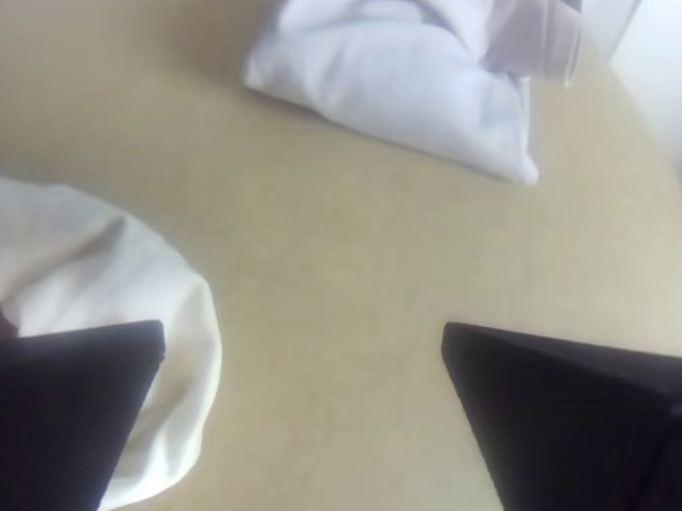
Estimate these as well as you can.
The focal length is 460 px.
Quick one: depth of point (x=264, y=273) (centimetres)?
21.6 centimetres.

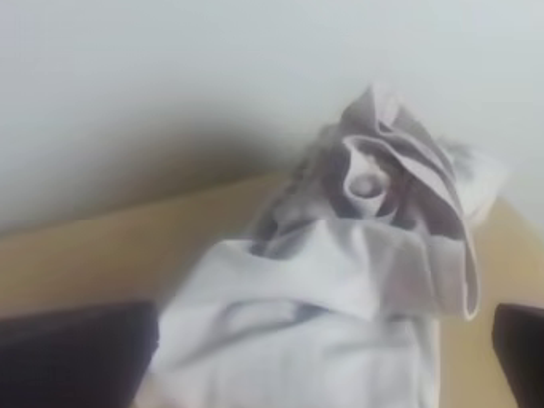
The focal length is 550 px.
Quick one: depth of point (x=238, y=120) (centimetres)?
61.2 centimetres.

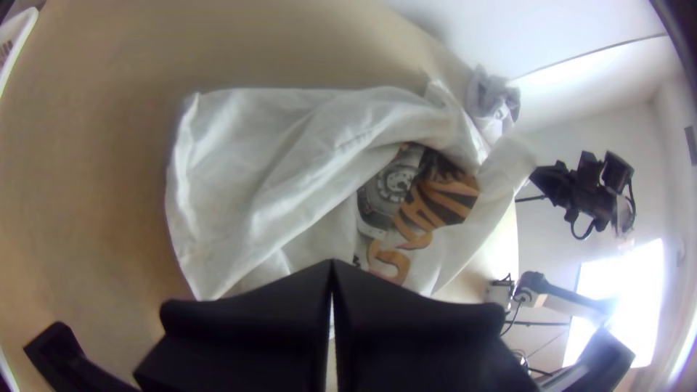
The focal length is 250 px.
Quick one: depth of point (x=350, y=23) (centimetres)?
36.0 centimetres.

